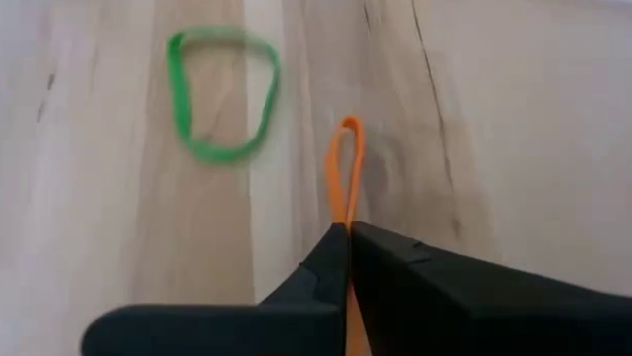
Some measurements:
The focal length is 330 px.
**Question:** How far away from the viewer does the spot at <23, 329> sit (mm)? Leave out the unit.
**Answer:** 116

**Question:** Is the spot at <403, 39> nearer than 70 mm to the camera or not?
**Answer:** Nope.

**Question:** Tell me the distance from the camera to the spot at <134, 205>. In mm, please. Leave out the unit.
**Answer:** 128

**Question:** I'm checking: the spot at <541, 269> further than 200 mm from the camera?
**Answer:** Nope.

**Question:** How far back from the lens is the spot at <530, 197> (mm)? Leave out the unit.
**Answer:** 121

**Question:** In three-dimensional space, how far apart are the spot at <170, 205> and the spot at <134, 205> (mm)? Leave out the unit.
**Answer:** 14

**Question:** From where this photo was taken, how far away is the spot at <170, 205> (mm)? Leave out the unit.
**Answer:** 127

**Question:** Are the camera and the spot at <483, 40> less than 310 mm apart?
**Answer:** Yep.

